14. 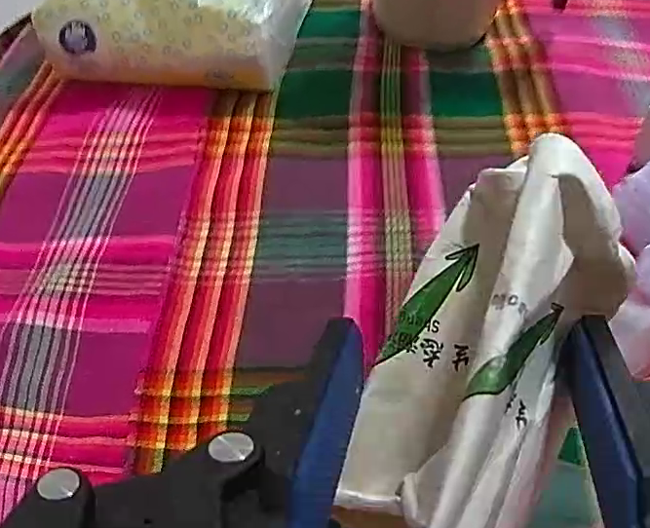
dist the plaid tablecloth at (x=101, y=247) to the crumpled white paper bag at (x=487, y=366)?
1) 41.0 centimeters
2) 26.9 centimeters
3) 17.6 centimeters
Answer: 3)
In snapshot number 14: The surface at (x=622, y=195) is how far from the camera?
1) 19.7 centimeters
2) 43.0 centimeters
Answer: 1)
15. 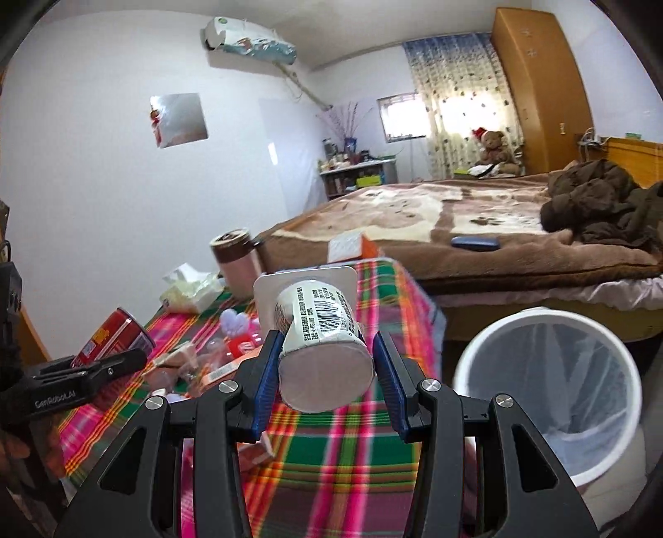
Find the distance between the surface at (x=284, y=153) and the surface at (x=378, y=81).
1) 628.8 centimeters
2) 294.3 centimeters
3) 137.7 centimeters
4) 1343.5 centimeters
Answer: 3)
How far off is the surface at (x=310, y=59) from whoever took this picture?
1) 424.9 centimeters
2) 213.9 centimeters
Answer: 2)
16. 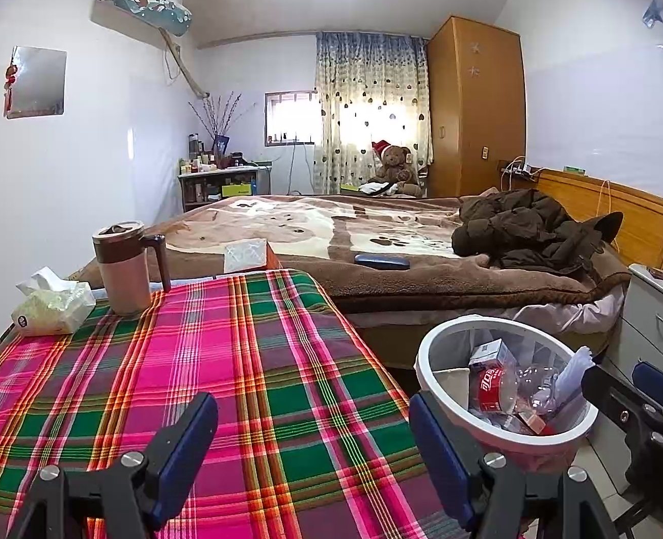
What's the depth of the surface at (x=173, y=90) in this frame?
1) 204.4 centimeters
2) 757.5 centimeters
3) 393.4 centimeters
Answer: 1)
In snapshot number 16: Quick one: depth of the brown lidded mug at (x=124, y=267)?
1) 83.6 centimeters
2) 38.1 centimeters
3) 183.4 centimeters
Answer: 2)
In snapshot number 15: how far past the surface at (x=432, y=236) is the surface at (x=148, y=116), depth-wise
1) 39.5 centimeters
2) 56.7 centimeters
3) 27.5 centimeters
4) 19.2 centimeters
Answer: 3)
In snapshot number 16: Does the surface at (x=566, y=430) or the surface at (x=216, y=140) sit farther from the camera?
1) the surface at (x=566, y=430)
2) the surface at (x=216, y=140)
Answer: 2)
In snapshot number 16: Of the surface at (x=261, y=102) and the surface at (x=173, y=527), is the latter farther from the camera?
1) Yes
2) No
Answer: 2)
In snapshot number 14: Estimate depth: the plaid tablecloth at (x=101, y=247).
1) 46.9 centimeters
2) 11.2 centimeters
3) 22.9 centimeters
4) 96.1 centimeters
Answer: 3)
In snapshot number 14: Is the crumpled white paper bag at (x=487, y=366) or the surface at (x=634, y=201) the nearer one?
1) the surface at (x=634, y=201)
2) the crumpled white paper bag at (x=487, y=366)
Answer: 2)
